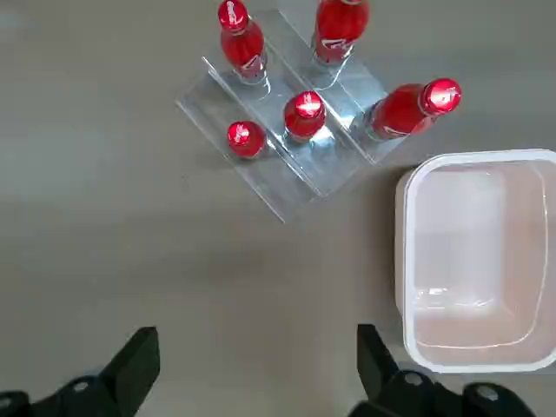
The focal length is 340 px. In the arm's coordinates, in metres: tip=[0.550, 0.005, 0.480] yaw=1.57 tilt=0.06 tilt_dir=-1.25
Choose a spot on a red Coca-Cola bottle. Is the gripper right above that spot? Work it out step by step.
Red Coca-Cola bottle: pixel (342, 19)
Going straight down, the gripper lands at: (289, 205)
Error right in the picture ≈ 0.058 m
Error up in the picture ≈ 0.211 m
Picture right, in the arm's axes = (cos(yaw), sin(yaw)) = (cos(1.57), sin(1.57)) = (0.001, 1.000)
Picture up, in the arm's axes = (-sin(yaw), cos(yaw)) = (-1.000, 0.001)
Move = error right × picture right + error up × picture up = 0.058 × (0.001, 1.000) + 0.211 × (-1.000, 0.001) = (-0.211, 0.058) m
Target = tip + move = (0.550, 0.005) + (-0.211, 0.058) = (0.339, 0.063) m
Distance to move = √((-0.211)² + 0.058²) = 0.219 m
Lined up (within 0.02 m)? 0.219 ≥ 0.02, so no
